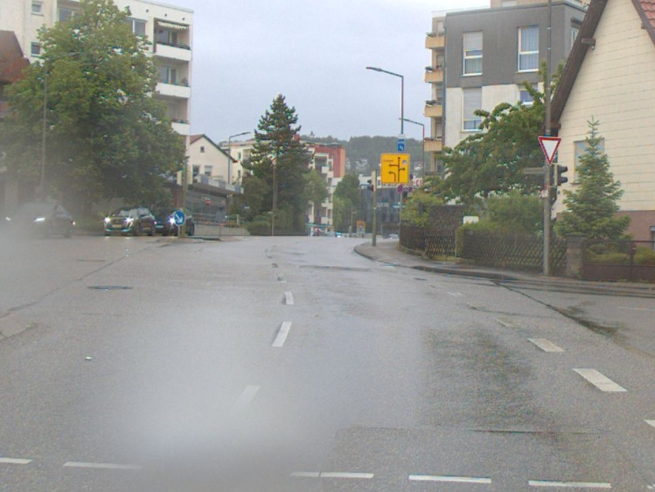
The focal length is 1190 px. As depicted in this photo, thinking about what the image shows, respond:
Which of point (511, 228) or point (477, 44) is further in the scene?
point (477, 44)

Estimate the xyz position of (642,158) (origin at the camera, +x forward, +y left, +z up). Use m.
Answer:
(34.22, -9.19, 2.45)

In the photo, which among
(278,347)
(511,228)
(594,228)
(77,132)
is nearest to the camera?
(278,347)

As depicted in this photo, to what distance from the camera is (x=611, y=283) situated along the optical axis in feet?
91.4

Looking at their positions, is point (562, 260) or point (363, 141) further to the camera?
point (363, 141)

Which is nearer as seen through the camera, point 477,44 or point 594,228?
point 594,228

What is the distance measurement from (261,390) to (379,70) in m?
52.7

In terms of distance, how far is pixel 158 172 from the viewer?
7786cm

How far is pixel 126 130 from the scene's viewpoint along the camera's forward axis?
7410 centimetres

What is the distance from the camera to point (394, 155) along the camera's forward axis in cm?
6237

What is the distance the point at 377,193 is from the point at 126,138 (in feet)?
86.7

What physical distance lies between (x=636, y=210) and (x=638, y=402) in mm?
25304

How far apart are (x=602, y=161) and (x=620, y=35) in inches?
213

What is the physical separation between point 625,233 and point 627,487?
991 inches

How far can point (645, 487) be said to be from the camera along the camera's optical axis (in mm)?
6939

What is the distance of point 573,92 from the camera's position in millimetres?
37630

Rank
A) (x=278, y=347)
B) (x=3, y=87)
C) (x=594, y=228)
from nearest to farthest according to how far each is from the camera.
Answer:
(x=278, y=347)
(x=594, y=228)
(x=3, y=87)

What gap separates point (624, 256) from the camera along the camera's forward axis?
30716mm

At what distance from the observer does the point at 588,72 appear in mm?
36853

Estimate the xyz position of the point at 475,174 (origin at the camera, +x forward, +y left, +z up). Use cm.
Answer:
(4154, -517, 239)

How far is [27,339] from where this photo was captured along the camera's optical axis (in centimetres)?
1365

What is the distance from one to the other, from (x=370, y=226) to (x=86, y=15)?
83.2 feet

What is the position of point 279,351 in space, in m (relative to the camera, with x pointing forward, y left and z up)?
(13.36, 0.52, -1.10)
